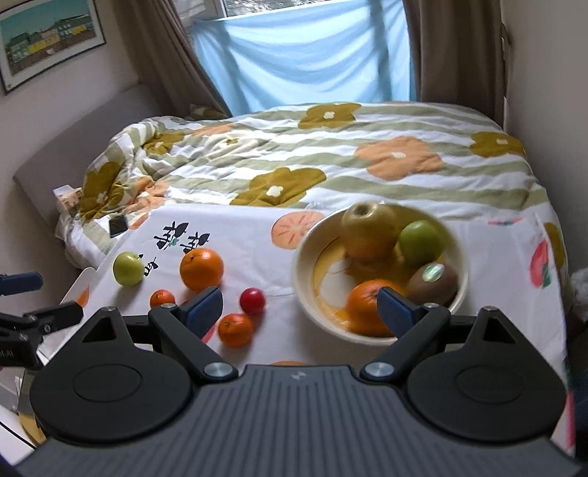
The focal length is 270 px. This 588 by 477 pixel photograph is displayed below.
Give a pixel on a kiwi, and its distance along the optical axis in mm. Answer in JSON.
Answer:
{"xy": [434, 284], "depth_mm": 240}

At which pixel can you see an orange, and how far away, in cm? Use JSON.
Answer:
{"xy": [363, 304], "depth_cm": 24.0}

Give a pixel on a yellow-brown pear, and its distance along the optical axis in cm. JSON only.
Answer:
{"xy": [368, 232], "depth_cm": 29.7}

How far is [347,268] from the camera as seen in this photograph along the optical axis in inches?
12.85

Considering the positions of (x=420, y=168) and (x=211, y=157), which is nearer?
(x=420, y=168)

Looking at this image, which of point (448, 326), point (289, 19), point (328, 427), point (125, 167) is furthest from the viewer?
point (289, 19)

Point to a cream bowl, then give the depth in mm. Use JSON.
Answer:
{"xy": [304, 290], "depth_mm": 290}

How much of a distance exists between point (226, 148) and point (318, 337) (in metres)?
1.027

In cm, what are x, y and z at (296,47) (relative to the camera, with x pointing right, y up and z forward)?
(-0.6, 104.4, 135.3)

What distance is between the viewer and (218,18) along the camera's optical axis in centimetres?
129.6

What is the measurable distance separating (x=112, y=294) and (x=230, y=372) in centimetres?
44.3

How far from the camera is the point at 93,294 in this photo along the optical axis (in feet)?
1.255

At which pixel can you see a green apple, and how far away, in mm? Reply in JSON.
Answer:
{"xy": [420, 237], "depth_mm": 280}

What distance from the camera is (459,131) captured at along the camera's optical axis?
88.5cm

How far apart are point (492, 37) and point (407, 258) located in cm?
135.4

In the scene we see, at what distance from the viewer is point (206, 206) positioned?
19.97 inches

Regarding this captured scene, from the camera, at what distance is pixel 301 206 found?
2.344 ft

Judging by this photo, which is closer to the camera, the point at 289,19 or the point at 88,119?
the point at 88,119

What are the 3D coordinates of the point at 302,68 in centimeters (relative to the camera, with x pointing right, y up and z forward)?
(2.9, 94.0, 143.8)

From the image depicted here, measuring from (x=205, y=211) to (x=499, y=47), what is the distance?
1435 millimetres

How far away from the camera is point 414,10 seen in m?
0.939

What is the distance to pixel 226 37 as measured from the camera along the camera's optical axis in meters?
1.379
